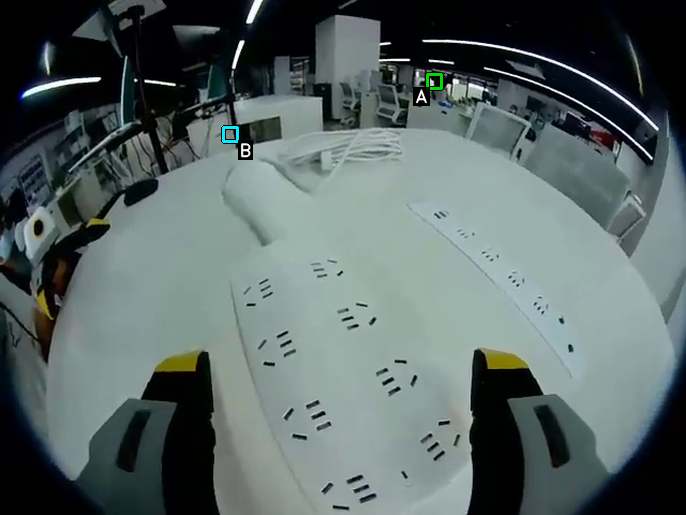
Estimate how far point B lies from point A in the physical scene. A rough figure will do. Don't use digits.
Four hundred thirty-nine centimetres

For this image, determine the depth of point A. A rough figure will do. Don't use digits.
Three hundred forty-two centimetres

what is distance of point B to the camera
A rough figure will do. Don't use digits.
One hundred fifty centimetres

